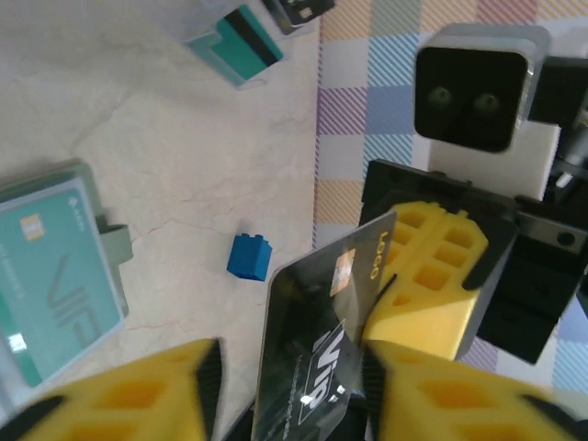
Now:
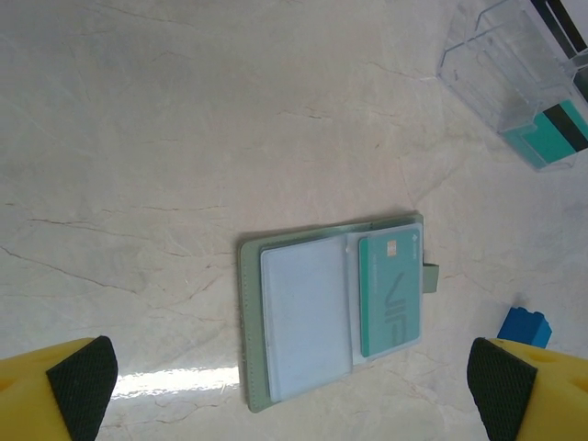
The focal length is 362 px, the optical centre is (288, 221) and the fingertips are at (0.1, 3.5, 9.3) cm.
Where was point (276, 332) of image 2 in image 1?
out of view
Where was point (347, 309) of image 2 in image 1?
out of view
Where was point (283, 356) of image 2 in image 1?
out of view
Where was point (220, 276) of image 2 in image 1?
out of view
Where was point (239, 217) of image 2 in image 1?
out of view
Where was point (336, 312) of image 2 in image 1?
out of view
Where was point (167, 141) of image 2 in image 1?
out of view
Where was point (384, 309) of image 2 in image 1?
[49, 312]
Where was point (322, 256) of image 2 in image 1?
out of view
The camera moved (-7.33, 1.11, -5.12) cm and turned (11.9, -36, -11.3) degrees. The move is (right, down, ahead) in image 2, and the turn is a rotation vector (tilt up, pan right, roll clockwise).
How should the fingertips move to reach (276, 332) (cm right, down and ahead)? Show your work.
Same point in image 1: out of view, so can't triangulate
Depth by eye ≈ 21.2 cm
Right of the camera = (x - centre x) · depth / focal length = (276 - 288) · 21.2 / 362 = -0.7 cm
Down from the camera = (y - centre y) · depth / focal length = (332 - 221) · 21.2 / 362 = 6.5 cm
Offset = (right, down, depth) - fingertips = (-0.7, 6.5, 21.2) - (0.1, 3.5, 9.3) = (-0.8, 3.0, 11.9) cm
Between the fingers? no
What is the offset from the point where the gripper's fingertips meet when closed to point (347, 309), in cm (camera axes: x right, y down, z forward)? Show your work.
Same point in image 1: out of view, so can't triangulate
Depth by eye ≈ 24.1 cm
Right of the camera = (x - centre x) · depth / focal length = (347 - 288) · 24.1 / 362 = 3.9 cm
Down from the camera = (y - centre y) · depth / focal length = (309 - 221) · 24.1 / 362 = 5.9 cm
Offset = (right, down, depth) - fingertips = (3.9, 5.9, 24.1) - (0.1, 3.5, 9.3) = (3.8, 2.4, 14.8) cm
Between the fingers? no
